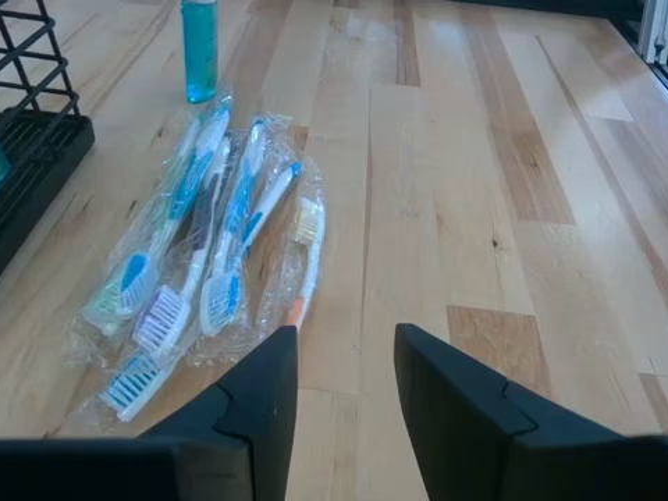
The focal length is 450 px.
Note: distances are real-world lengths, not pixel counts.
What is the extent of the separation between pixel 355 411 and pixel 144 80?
307 mm

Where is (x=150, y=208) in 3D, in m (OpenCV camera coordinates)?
(-0.104, -0.024, 0.251)

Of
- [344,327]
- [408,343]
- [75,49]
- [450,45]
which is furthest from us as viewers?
[450,45]

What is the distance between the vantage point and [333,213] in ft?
0.894

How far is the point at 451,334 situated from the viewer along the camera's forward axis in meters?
0.224

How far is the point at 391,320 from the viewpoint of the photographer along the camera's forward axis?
0.740 feet

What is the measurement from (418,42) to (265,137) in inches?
9.28

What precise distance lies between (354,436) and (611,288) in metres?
0.170

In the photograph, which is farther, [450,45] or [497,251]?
[450,45]

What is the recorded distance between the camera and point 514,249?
0.269m

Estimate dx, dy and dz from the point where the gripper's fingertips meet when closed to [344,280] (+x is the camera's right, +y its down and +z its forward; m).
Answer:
(0.001, -0.004, 0.129)

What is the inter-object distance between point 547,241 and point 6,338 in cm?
29.2

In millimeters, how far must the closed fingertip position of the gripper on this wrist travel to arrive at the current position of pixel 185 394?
109

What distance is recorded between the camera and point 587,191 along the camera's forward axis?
12.33 inches

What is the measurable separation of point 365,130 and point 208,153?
12.3 cm

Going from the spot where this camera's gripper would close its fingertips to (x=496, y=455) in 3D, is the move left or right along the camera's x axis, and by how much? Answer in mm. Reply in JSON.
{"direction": "right", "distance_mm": 18}

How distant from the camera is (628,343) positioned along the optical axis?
0.233 meters

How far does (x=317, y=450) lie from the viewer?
7.07 inches

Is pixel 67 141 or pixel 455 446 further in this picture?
pixel 67 141

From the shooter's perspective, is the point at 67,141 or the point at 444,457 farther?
the point at 67,141

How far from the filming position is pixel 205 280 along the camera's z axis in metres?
0.205

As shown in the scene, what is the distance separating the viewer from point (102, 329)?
18.9 centimetres

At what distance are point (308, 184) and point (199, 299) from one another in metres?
0.120

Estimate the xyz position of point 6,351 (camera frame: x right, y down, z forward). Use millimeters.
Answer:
(-146, 45, 191)

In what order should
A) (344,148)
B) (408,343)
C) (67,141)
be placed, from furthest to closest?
(344,148) → (67,141) → (408,343)

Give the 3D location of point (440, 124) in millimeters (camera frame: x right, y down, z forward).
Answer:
(81, -96, 351)

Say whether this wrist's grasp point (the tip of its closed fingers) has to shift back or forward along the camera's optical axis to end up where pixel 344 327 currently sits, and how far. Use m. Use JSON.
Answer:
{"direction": "forward", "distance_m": 0.110}
